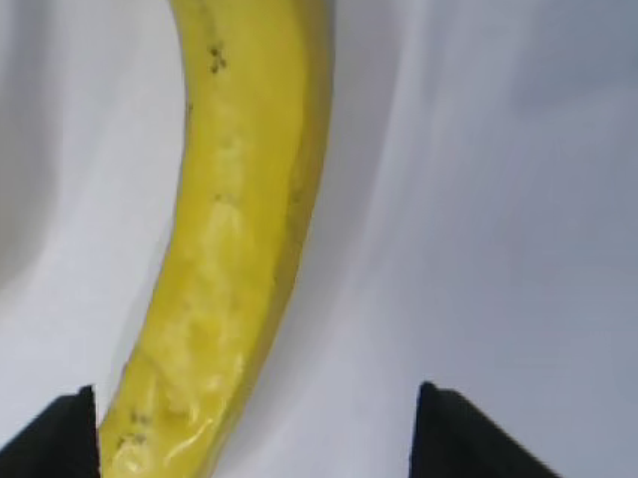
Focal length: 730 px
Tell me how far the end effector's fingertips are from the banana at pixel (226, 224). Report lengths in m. 0.064 m
